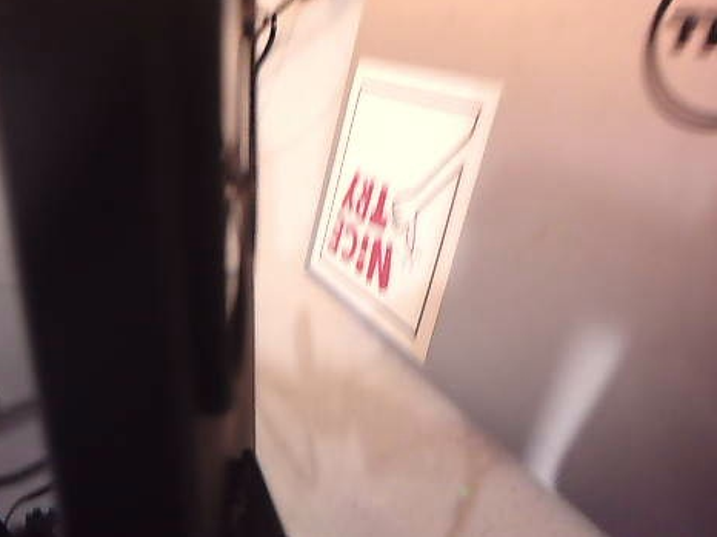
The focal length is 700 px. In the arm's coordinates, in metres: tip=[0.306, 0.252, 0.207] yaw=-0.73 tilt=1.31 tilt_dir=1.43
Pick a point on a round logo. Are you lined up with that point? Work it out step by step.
Round logo: at (700, 36)
Going straight down, the gripper lands at: (702, 497)
Gap right in the picture ≈ 0.023 m
Gap up in the picture ≈ 0.091 m
Picture right, in the arm's axes = (cos(yaw), sin(yaw)) = (cos(-0.73), sin(-0.73)) = (0.745, -0.667)
Picture up, in the arm's axes = (-sin(yaw), cos(yaw)) = (0.667, 0.745)
Move = gap right * picture right + gap up * picture up = 0.023 * (0.745, -0.667) + 0.091 * (0.667, 0.745) = (0.078, 0.052) m
Target = tip + move = (0.306, 0.252) + (0.078, 0.052) = (0.384, 0.304) m
Distance to move = sqrt(0.078^2 + 0.052^2) = 0.094 m
Lined up (within 0.02 m)? 0.094 >= 0.02, so no
